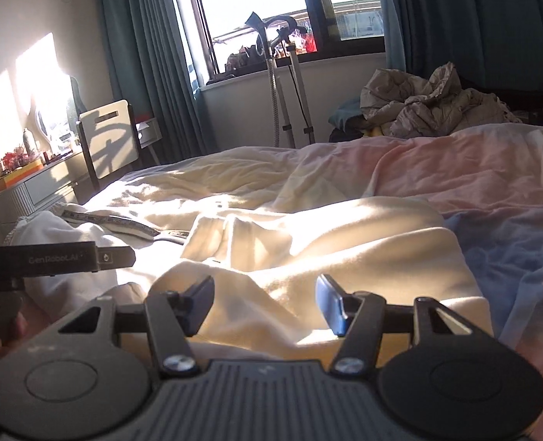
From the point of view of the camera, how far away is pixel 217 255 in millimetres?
289

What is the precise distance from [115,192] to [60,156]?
3.182 feet

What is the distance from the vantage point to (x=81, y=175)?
119.8 cm

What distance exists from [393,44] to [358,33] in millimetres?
343

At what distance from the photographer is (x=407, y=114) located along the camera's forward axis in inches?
39.62

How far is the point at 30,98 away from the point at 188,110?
1045 mm

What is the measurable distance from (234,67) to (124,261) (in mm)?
1910

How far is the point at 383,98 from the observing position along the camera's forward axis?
1141 mm

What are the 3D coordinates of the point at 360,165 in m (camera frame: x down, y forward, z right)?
(-0.095, 0.478, 0.154)

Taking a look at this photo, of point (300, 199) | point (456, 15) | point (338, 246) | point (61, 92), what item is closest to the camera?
point (338, 246)

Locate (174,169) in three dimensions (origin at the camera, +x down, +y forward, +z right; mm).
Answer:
(-117, 638, -223)

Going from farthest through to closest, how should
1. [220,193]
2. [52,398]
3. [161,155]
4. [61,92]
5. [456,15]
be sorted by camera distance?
[161,155]
[61,92]
[456,15]
[220,193]
[52,398]

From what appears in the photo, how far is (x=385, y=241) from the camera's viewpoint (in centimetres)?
21.0

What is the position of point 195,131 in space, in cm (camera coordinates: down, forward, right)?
(-57.4, 176.9, -48.9)

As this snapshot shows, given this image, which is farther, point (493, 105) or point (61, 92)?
point (61, 92)

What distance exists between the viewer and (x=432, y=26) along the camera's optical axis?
108.4 cm

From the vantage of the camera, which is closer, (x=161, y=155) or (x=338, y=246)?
(x=338, y=246)

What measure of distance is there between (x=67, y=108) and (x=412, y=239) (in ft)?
6.343

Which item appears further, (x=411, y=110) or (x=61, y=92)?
(x=61, y=92)

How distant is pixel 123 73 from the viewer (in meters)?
1.668

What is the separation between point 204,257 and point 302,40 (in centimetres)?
177.2

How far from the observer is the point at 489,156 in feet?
1.350

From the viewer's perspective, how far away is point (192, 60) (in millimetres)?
1612
